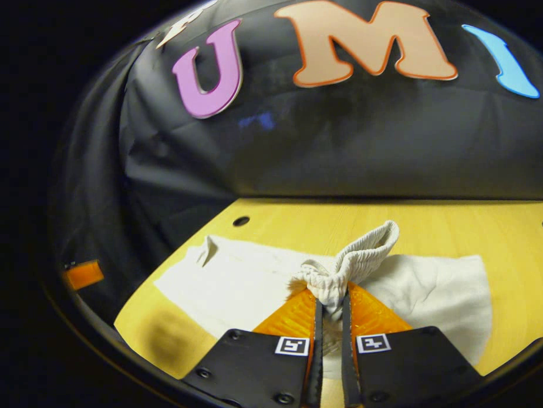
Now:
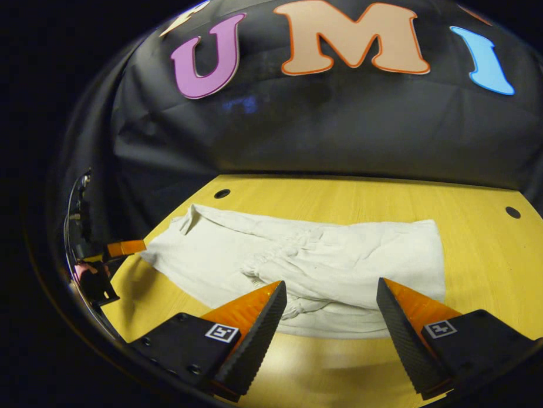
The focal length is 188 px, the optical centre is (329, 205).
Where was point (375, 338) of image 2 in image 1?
hidden
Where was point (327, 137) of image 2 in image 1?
[354, 156]
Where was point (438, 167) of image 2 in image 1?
[471, 183]
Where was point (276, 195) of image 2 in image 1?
[300, 223]
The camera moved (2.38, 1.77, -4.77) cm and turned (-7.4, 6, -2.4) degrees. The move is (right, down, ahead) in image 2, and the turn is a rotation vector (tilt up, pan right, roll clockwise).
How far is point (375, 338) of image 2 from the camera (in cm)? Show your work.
Match in image 1: hidden, so can't triangulate
Estimated depth ~ 18.3 cm
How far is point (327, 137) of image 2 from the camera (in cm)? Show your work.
Match in image 1: (354, 156)
Lens distortion: too large to triangulate
Estimated depth ~ 44.9 cm
